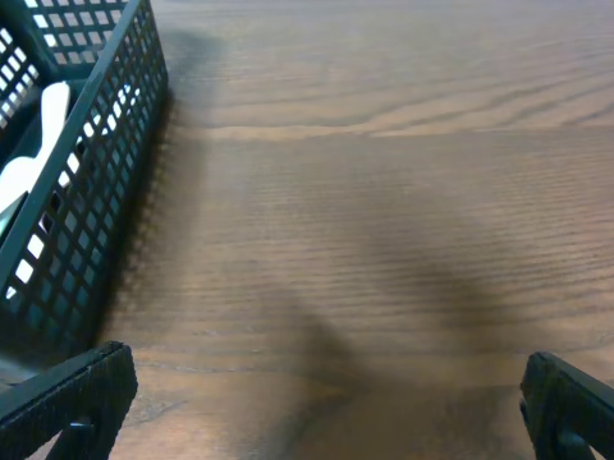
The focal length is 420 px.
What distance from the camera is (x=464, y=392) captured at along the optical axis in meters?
0.19

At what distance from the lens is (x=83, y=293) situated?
21.2 cm

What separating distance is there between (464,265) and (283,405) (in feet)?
0.41

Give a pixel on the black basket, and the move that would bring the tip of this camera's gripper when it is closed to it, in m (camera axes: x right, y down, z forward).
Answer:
(113,142), offset (-0.115, -0.085, 0.146)

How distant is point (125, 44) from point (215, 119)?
8.6 cm

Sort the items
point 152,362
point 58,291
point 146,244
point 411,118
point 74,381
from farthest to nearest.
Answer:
point 411,118
point 146,244
point 152,362
point 58,291
point 74,381

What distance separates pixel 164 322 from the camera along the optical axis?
0.748 ft

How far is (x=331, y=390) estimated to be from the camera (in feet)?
0.66

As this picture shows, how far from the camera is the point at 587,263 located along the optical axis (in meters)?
0.23

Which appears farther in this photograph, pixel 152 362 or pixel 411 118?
pixel 411 118

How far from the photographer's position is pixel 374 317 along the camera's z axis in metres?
0.22

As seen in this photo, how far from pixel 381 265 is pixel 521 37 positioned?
28.1cm

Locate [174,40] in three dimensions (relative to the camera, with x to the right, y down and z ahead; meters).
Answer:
(-0.127, -0.183, 0.403)

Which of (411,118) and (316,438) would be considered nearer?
(316,438)

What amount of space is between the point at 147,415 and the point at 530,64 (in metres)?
0.38

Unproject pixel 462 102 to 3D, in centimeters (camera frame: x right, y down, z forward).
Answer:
(12.2, -10.0, 31.9)

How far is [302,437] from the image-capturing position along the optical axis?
18.9 centimetres

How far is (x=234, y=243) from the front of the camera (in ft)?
0.84
